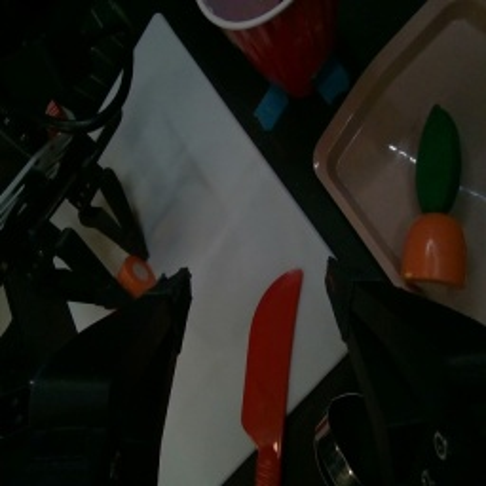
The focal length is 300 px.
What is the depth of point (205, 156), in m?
0.35
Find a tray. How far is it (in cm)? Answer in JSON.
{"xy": [378, 135], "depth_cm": 26.8}
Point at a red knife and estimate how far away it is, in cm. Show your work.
Pixel: (270, 371)
Edges: (246, 374), (288, 378)
Span in the image = sqrt((288 - 246)^2 + (378 - 374)^2) = 42 px
Actual span ≈ 4.1 cm
Distance from the camera = focal length * actual span / span in the image = 300 * 4.1 / 42 = 29.3 cm
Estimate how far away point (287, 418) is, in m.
0.28
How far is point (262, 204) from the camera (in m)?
0.31
